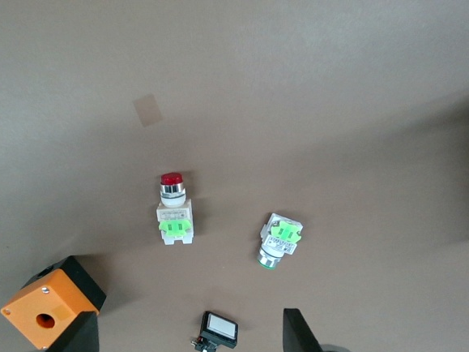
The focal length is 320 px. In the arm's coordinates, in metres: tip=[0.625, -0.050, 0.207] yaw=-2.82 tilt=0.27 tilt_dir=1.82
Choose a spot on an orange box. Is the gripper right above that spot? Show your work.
Orange box: at (52, 302)
Going straight down, the gripper lands at: (206, 186)
Offset right in the picture ≈ -0.173 m
Offset up in the picture ≈ -0.111 m
Picture right, in the arm's axes = (cos(yaw), sin(yaw)) = (cos(-2.82), sin(-2.82)) = (-0.949, -0.316)
Picture up, in the arm's axes = (-sin(yaw), cos(yaw)) = (0.316, -0.949)
Move = offset right · picture right + offset up · picture up = -0.173 · (-0.949, -0.316) + (-0.111) · (0.316, -0.949) = (0.129, 0.160) m
New position = tip + move = (0.625, -0.050) + (0.129, 0.160) = (0.754, 0.110) m
Length of the move = √(0.129² + 0.160²) = 0.206 m
Lined up (within 0.02 m)? 0.206 ≥ 0.02, so no
